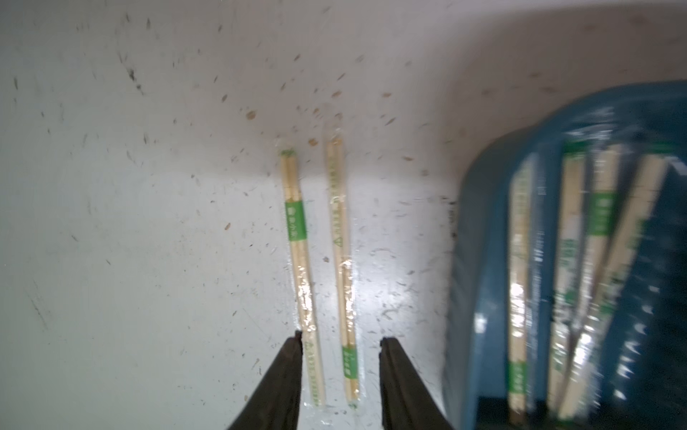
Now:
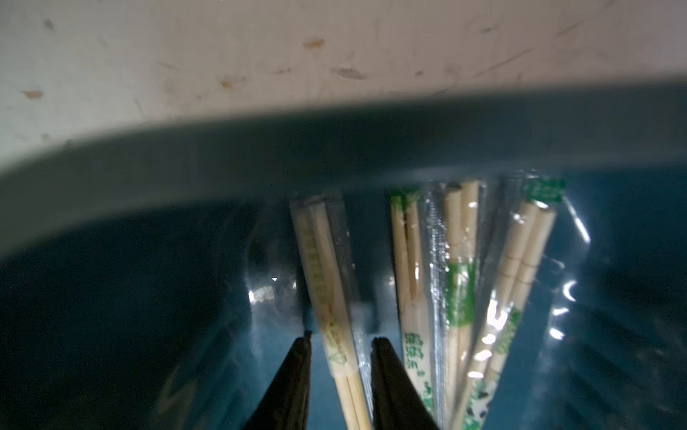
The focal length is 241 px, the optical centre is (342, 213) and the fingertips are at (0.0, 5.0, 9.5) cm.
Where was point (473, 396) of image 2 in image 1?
[607, 282]
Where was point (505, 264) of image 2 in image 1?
[633, 190]
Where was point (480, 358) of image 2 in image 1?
[614, 255]
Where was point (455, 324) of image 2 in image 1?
[597, 234]
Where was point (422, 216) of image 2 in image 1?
[583, 165]
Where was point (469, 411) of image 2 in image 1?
[604, 295]
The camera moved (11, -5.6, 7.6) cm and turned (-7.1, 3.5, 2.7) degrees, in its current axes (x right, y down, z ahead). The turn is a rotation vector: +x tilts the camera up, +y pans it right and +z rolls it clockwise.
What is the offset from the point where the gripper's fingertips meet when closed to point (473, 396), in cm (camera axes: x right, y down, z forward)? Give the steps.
Same point in image 1: (607, 282)
Lens distortion: small
Without the rotation = (607, 282) rotated by (7.1, -3.5, -2.7) degrees = (573, 236)
Shift in y = 236 − 396 = -160 px
Pixels from centre = 236 − 213 = 23 px
Depth = (focal length × move down − pixels from centre × move ahead) ÷ shift = (241 × (-5.6) − 23 × 7.6) ÷ (-160) = (-1349.6 − 174.8) ÷ (-160) = -1524.4 ÷ (-160) = 9.5 cm
Right of the camera ≈ 5.2 cm
Down from the camera ≈ 6.8 cm
Offset = (right, down, depth) − fingertips = (5.2, 6.8, 9.5) − (0.0, 5.0, 9.5) = (5.2, 1.8, 0.0) cm
Between the fingers? no
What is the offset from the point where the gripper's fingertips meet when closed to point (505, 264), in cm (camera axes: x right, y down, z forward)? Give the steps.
Same point in image 1: (633, 190)
Lens distortion: small
Without the rotation = (633, 190) rotated by (7.1, -3.5, -2.7) degrees = (603, 149)
Shift in y = 149 − 264 = -115 px
Pixels from centre = 149 − 213 = -64 px
Depth = (focal length × move down − pixels from centre × move ahead) ÷ shift = (241 × (-5.6) − (-64) × 7.6) ÷ (-115) = (-1349.6 − (-486.4)) ÷ (-115) = -863.2 ÷ (-115) = 7.5 cm
Right of the camera = (x − centre x) × depth ÷ focal length = (505 − 342) × 7.5 ÷ 241 = 5.1 cm
Down from the camera = (y − centre y) × depth ÷ focal length = (264 − 213) × 7.5 ÷ 241 = 1.6 cm
Offset = (right, down, depth) − fingertips = (5.1, 1.6, 7.5) − (0.0, 5.0, 9.5) = (5.1, -3.4, -2.0) cm
Between the fingers? no
